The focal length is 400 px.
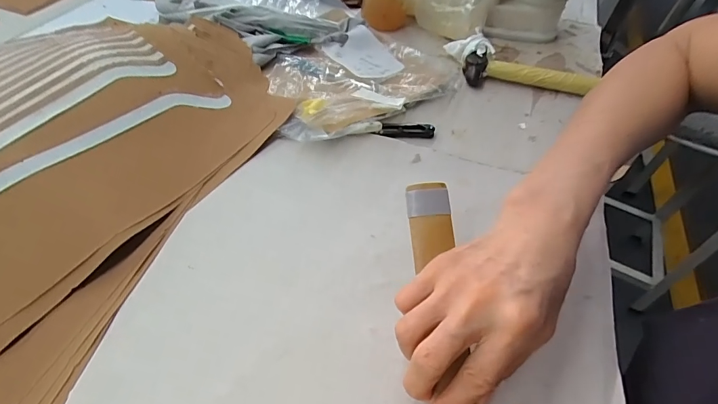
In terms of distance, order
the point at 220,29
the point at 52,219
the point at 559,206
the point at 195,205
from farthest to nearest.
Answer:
the point at 220,29 > the point at 195,205 > the point at 52,219 > the point at 559,206

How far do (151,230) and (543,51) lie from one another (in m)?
0.579

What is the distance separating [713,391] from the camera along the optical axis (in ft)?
0.735

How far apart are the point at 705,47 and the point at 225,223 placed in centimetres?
40.0

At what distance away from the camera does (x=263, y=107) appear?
0.445 meters

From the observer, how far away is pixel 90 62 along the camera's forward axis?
405mm

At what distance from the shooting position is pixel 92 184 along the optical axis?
314mm

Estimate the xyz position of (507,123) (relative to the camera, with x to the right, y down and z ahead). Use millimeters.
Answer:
(176, -93, 473)

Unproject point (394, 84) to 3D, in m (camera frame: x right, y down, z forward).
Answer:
(0.043, -0.141, 0.475)

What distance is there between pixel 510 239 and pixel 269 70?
37.0 cm

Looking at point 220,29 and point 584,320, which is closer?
point 584,320

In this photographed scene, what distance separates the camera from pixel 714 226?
3.739ft

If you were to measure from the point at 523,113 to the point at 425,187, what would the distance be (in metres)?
0.275

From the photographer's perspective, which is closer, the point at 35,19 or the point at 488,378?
the point at 488,378

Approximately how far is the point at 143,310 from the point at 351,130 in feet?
0.827

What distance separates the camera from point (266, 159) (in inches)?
15.78

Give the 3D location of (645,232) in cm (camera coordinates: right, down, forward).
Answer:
(96.0, 10.3, 132.7)

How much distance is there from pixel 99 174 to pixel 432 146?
0.309 meters

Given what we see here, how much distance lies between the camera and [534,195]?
0.268m

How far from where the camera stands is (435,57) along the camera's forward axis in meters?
0.547

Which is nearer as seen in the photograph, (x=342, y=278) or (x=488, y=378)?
(x=488, y=378)

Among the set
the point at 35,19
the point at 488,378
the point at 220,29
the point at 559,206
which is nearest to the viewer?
the point at 488,378

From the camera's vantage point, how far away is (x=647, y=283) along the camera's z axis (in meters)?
1.159
